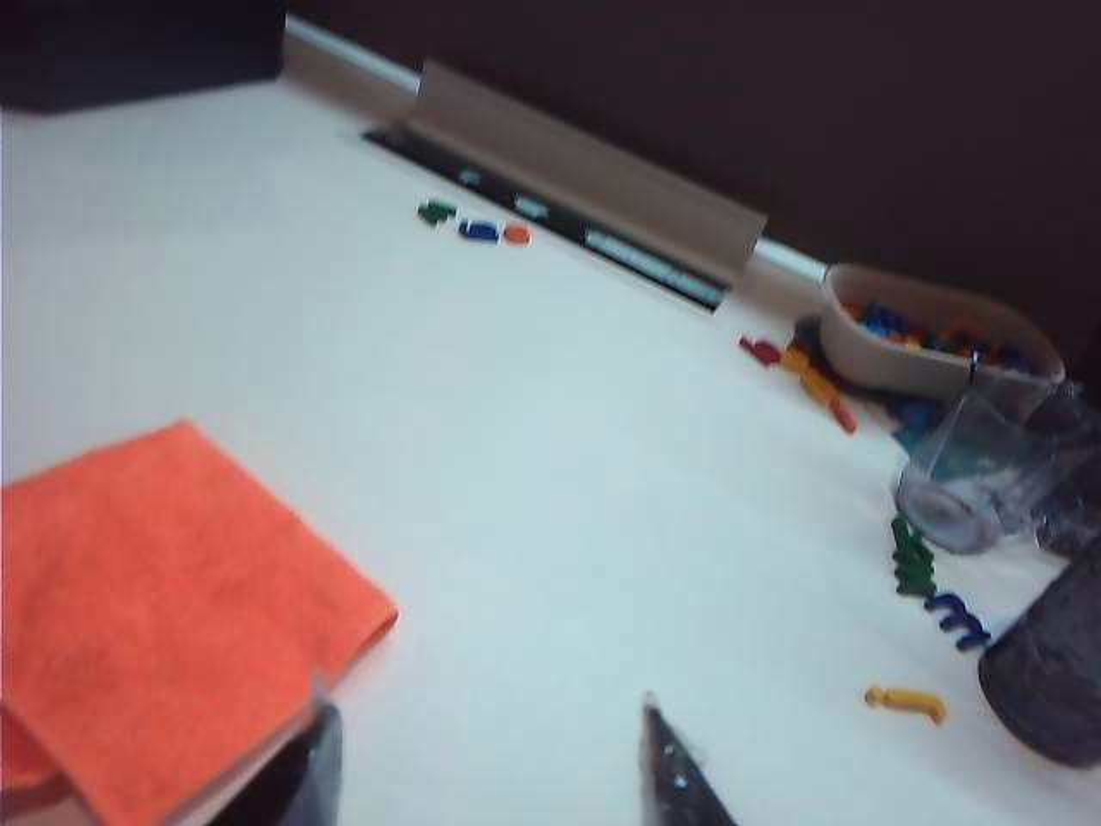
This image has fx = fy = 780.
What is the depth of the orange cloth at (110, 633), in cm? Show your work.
True span ~ 13.8 cm
Endpoints: (15, 718), (269, 494)
Span in pixels = sqrt((269 - 15)**2 + (718 - 494)**2) = 339 px
Distance = focal length * true span / span in pixels = 780 * 13.8 / 339 = 31.8 cm
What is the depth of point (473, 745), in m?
0.334
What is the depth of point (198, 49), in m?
0.695
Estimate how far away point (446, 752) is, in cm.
32.9
